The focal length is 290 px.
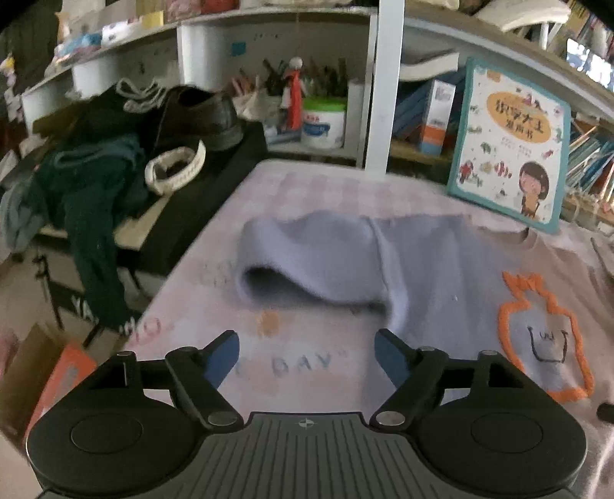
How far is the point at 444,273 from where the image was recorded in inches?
11.36

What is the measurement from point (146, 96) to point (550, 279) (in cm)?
68.9

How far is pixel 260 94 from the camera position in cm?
54.4

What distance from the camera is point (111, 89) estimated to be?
33.8 centimetres

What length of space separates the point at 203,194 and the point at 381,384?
30.7 centimetres

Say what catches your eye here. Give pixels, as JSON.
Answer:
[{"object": "woven ring", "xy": [175, 171]}]

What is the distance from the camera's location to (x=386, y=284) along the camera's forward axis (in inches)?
10.94

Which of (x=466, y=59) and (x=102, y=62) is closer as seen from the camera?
(x=466, y=59)

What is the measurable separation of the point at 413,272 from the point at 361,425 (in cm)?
25.4

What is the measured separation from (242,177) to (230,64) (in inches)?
17.79

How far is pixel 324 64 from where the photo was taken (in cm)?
58.1

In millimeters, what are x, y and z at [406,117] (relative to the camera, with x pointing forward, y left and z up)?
(486, -193, 291)

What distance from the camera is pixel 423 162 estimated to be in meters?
0.479

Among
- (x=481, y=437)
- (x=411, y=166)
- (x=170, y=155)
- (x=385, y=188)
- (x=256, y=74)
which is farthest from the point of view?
(x=256, y=74)

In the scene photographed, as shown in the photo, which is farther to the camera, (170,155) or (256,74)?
(256,74)

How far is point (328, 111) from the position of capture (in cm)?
49.1

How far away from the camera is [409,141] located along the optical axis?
20.10 inches

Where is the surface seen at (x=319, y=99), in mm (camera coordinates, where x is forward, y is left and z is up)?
(527, -24, 348)
